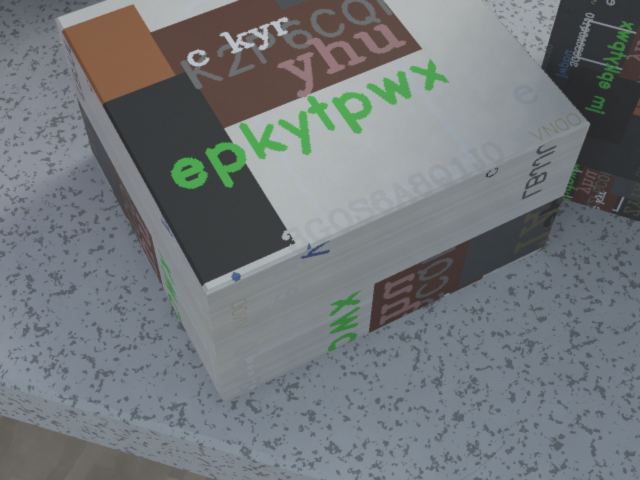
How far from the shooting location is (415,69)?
0.269 m

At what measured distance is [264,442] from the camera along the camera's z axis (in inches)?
10.92

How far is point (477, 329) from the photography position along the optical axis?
297 mm

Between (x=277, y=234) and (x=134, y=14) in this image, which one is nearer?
(x=277, y=234)

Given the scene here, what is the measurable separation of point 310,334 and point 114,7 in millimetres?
105

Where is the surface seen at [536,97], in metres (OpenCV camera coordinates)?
(0.057, -0.037, 0.265)

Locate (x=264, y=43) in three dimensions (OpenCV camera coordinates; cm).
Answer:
(-1.5, -5.3, 27.4)

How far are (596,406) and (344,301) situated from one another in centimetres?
7.9

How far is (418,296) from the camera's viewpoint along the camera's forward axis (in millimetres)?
292

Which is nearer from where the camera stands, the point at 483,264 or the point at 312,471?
the point at 312,471

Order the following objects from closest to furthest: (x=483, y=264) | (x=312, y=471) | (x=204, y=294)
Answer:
(x=204, y=294), (x=312, y=471), (x=483, y=264)

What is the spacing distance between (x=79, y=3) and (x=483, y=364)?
0.646ft

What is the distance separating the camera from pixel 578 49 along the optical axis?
0.270 metres

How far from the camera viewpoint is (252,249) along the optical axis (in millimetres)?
238

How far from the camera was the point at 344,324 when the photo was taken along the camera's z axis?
11.10 inches

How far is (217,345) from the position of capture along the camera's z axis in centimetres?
25.4

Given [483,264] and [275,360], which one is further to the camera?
[483,264]

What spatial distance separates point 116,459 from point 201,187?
936mm

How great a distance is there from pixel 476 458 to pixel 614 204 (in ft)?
0.311

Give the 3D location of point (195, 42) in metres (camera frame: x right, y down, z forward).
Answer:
(-0.034, -0.053, 0.274)

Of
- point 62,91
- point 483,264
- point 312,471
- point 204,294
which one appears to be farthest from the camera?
point 62,91

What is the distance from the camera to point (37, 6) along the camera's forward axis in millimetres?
366

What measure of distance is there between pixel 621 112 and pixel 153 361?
0.492 feet
